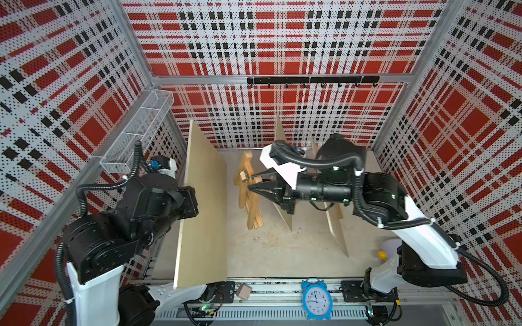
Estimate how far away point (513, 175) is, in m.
0.553
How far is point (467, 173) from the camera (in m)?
0.683
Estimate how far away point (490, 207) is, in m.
0.612
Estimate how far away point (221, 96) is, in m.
1.003
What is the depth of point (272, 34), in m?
0.785
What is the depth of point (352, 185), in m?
0.344
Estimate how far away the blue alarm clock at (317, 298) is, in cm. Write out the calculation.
Opposite edges: (303, 299), (331, 297)
Actual size ≈ 10.1 cm
Size in pixels = √((331 − 303)² + (299 − 297)²) = 28 px
Focal length ≈ 200 px
Depth = focal length × actual size / size in pixels = 200 × 10.1 / 28 = 72.1 cm
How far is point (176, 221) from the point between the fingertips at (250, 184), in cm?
17.6
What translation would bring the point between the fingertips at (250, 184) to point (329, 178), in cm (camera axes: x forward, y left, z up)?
-10.6, -14.3, 1.9
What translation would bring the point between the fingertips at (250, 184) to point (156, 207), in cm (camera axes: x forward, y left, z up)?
-11.2, 14.2, -2.8
